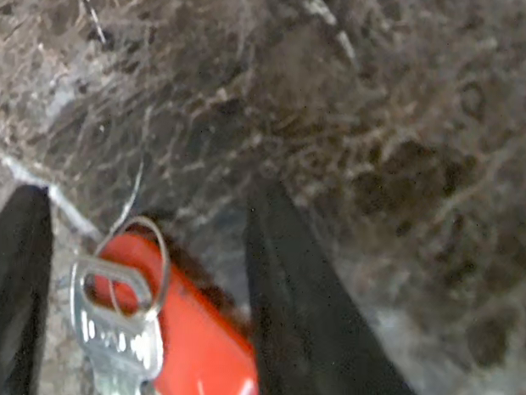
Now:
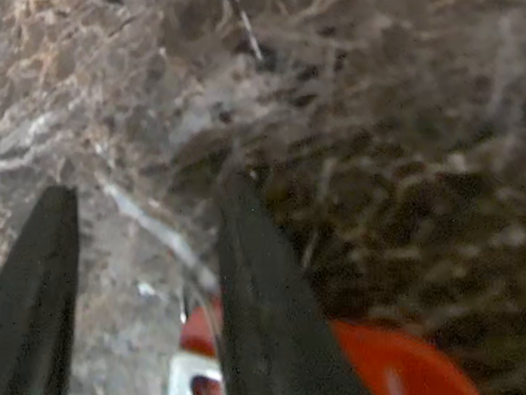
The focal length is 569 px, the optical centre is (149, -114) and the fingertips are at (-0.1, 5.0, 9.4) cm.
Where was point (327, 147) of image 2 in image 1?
[147, 98]
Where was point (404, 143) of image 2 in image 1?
[191, 87]
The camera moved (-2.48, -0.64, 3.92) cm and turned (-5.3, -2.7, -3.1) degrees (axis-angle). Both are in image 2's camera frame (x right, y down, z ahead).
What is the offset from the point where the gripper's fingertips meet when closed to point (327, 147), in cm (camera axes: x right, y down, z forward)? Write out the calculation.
In image 1: (147, 98)
Lens distortion: small
Corrected for the turn = (147, 98) rotated by (5.3, 2.7, 3.1) degrees = (164, 40)
Disparity in x = 164 - 327 = -163 px
Pixels from centre = 164 - 149 = 15 px
Depth = (focal length × move right - pixels from centre × move ahead) / disparity = (569 × (-2.48) - 15 × 3.92) / (-163) = (-1411.12 - 58.8) / (-163) = -1469.92 / (-163) = 9.0 cm
Right of the camera ≈ 2.8 cm
Down from the camera ≈ 3.9 cm
Offset = (right, down, depth) - fingertips = (2.8, 3.9, 9.0) - (-0.1, 5.0, 9.4) = (2.9, -1.1, -0.4) cm
Would the fingertips close on that exact spot? maybe
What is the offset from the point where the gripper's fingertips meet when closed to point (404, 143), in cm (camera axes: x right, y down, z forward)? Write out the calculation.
In image 1: (191, 87)
Lens distortion: small
Corrected for the turn = (191, 87) rotated by (5.3, 2.7, 3.1) degrees = (207, 33)
Disparity in x = 207 - 404 = -197 px
Pixels from centre = 207 - 149 = 58 px
Depth = (focal length × move right - pixels from centre × move ahead) / disparity = (569 × (-2.48) - 58 × 3.92) / (-197) = (-1411.12 - 227.36) / (-197) = -1638.48 / (-197) = 8.3 cm
Right of the camera ≈ 3.7 cm
Down from the camera ≈ 3.5 cm
Offset = (right, down, depth) - fingertips = (3.7, 3.5, 8.3) - (-0.1, 5.0, 9.4) = (3.8, -1.5, -1.1) cm
Would the fingertips close on that exact spot? no
